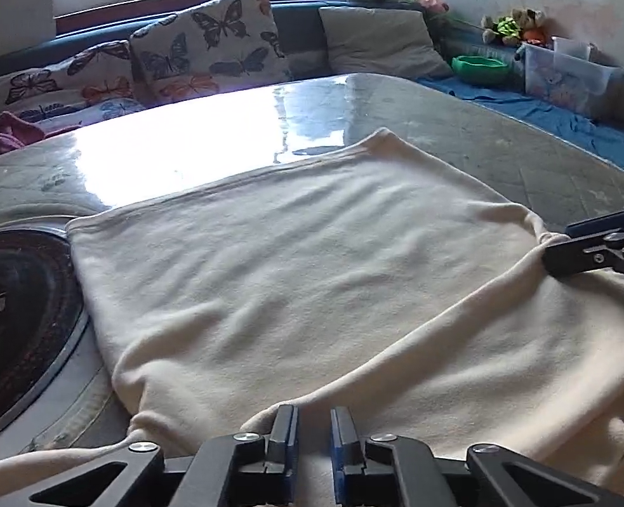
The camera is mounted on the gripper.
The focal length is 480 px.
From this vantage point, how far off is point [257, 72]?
Looks like 184.4 centimeters.
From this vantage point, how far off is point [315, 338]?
Looks like 21.2 centimeters.
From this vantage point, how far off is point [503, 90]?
Looks like 190.5 centimeters.
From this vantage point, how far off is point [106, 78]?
Looks like 156.4 centimeters.
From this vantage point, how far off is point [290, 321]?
Looks like 22.1 centimeters.
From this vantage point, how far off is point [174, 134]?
Looks like 47.4 centimeters.
